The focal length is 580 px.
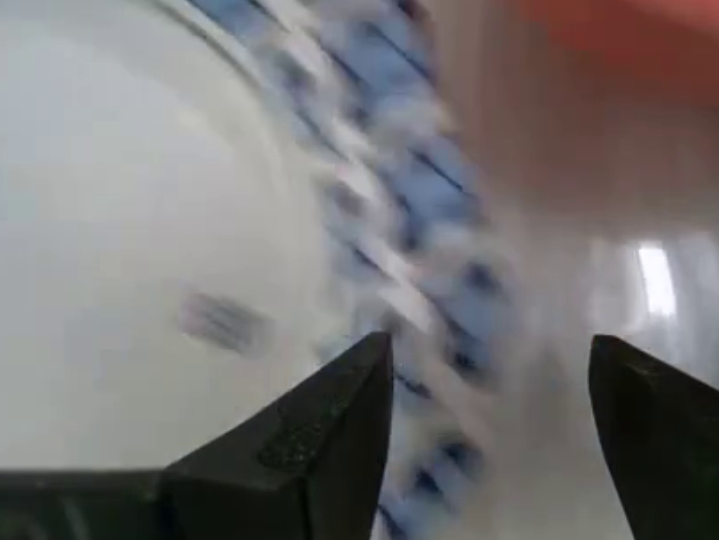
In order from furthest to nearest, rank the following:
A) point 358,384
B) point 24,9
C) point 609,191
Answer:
point 24,9 → point 609,191 → point 358,384

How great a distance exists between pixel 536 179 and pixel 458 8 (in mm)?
49

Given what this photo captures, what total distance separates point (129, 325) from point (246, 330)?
3.2 centimetres

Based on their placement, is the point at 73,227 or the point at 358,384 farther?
the point at 73,227

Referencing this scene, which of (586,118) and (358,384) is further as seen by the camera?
(586,118)

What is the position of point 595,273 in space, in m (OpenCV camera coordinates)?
(0.057, 0.001, 0.132)

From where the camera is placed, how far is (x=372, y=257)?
0.464 ft

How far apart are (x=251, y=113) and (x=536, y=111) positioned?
0.235 ft

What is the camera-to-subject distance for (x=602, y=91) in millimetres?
134

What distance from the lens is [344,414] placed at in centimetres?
7.4

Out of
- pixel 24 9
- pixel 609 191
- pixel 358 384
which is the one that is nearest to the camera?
pixel 358 384

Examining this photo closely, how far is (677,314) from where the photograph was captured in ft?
0.415

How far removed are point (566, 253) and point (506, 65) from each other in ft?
0.163

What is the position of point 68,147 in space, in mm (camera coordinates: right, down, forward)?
(-76, -33, 164)

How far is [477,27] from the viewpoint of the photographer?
0.142 m

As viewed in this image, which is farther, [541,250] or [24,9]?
[24,9]

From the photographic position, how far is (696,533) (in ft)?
0.212

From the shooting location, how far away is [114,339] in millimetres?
156

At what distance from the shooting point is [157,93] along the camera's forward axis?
0.522 ft

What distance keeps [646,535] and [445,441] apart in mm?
60

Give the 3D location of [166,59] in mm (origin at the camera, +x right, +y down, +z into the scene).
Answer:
(-50, -55, 157)

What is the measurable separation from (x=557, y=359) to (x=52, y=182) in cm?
13.9

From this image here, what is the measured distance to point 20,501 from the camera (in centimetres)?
3.8
